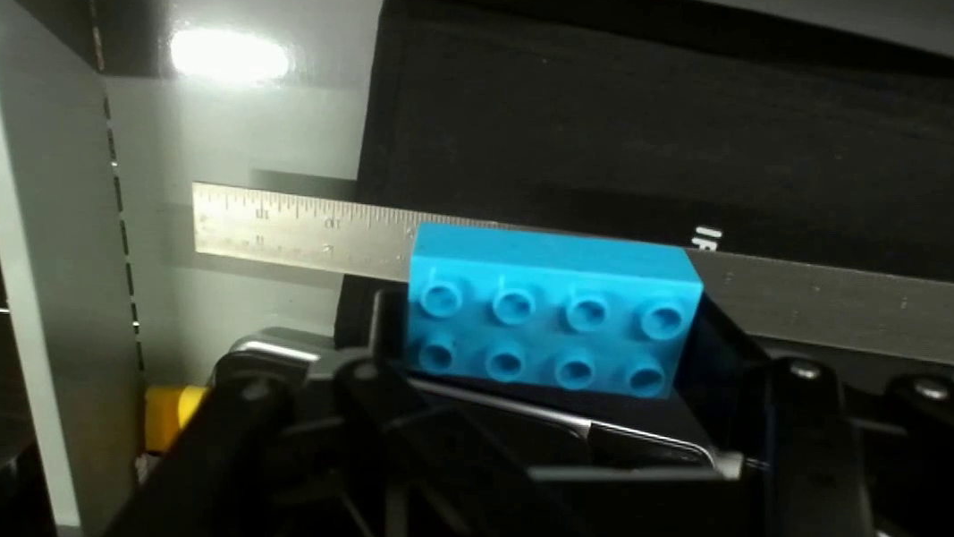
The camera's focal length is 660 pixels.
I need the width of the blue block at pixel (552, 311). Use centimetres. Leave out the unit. 3.7
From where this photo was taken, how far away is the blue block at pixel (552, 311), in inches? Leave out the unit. 5.8
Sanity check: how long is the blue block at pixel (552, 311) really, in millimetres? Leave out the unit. 63
